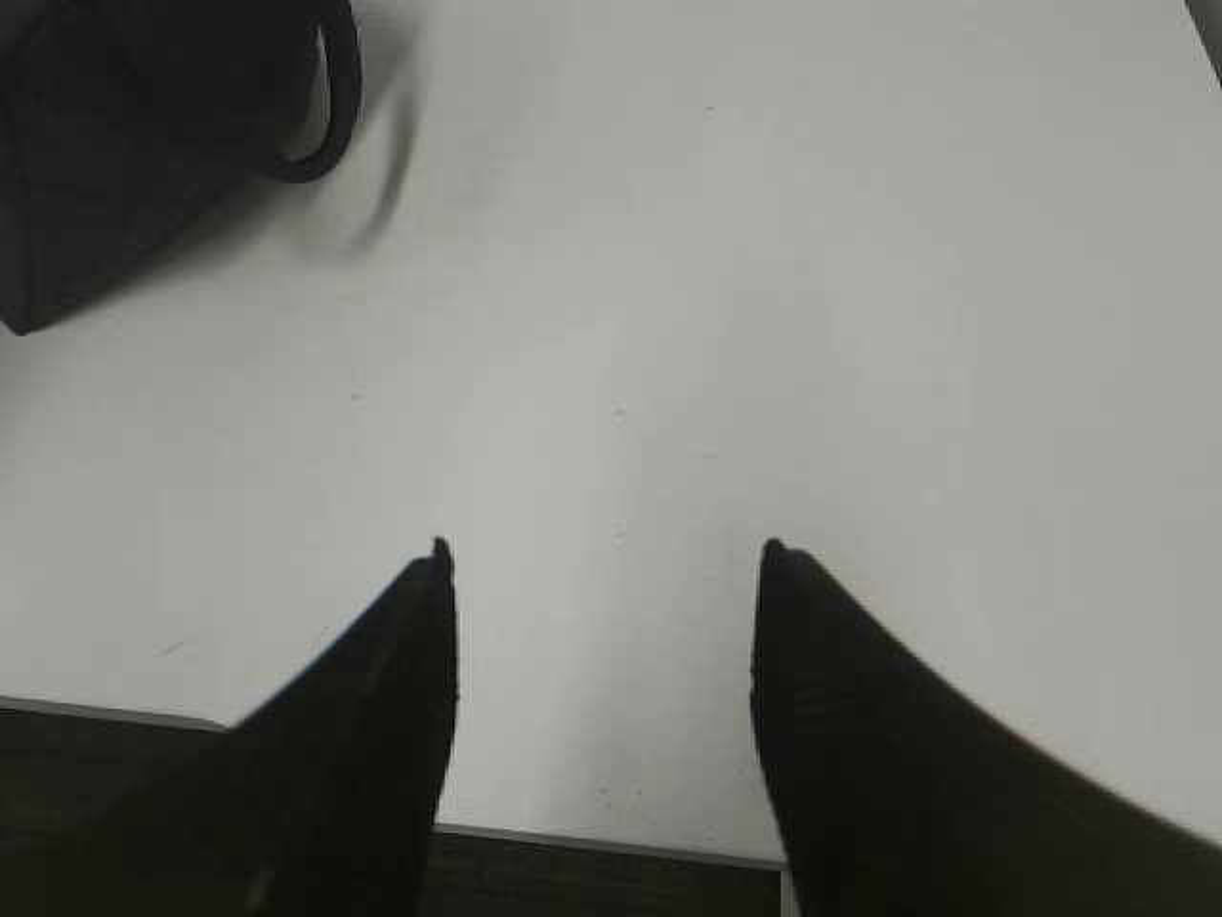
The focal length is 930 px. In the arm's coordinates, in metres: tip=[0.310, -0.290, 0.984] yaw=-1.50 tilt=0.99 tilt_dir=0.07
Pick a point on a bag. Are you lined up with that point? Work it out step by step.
Bag: pixel (136, 136)
Going straight down, the gripper lands at: (589, 861)
Gap right in the image ~ -0.176 m
Gap up in the image ~ 0.249 m
Image right, in the arm's axes = (cos(yaw), sin(yaw)) = (cos(-1.50), sin(-1.50)) = (0.071, -0.997)
Image up, in the arm's axes = (-sin(yaw), cos(yaw)) = (0.997, 0.071)
Move = gap right * image right + gap up * image up = -0.176 * (0.071, -0.997) + 0.249 * (0.997, 0.071) = (0.236, 0.193) m
New position = tip + move = (0.310, -0.290) + (0.236, 0.193) = (0.546, -0.097) m
Length of the move = sqrt(0.236**2 + 0.193**2) = 0.305 m
Lined up (within 0.02 m)? 0.305 >= 0.02, so no
